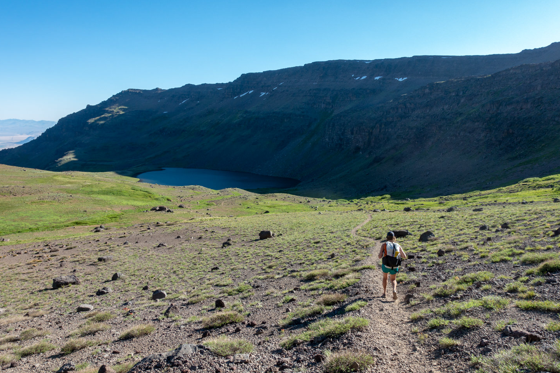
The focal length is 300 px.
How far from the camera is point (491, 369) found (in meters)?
5.71

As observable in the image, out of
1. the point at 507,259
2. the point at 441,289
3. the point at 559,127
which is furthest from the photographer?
the point at 559,127

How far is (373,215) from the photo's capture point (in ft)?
129

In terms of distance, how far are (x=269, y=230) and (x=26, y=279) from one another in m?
21.3

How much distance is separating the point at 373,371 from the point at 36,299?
20464 mm

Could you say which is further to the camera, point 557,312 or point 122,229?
point 122,229

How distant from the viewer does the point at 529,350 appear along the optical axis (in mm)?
5876

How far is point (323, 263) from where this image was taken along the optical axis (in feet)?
60.1

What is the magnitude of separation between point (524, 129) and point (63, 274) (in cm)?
9848

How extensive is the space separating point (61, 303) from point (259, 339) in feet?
46.4

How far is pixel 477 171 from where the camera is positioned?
2976 inches

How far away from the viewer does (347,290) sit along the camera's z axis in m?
12.2

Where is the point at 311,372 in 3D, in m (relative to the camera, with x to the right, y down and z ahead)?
(0.73, 4.25, 6.78)

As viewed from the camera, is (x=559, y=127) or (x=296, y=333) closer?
(x=296, y=333)

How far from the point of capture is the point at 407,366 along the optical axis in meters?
6.56

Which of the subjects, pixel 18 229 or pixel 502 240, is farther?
pixel 18 229

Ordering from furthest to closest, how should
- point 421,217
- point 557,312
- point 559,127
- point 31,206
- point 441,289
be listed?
point 559,127 → point 31,206 → point 421,217 → point 441,289 → point 557,312

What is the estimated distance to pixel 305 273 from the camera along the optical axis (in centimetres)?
1653

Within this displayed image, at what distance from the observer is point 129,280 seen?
20207 mm

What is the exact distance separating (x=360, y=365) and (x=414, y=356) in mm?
1518

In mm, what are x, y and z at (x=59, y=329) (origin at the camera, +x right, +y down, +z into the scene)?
(-9583, 6224, 12948)

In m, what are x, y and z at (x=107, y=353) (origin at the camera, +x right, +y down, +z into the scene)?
(-5.59, 5.44, 9.66)

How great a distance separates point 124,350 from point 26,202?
6058cm
